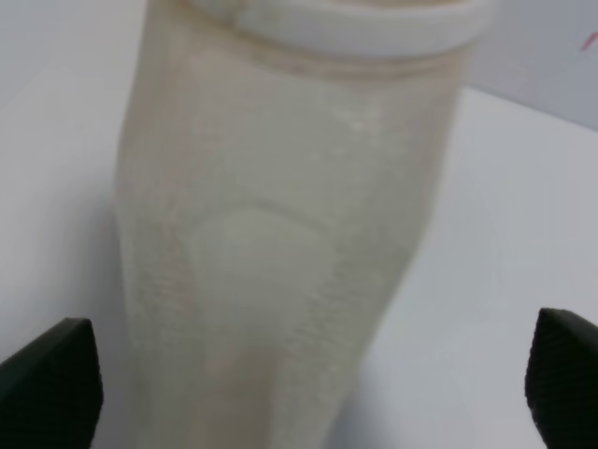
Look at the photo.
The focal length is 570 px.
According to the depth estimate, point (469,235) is 9.0 inches from the camera.
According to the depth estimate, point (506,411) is 6.8 inches from the camera.
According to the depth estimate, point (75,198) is 7.9 inches from the camera.
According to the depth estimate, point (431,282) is 8.1 inches from the camera.
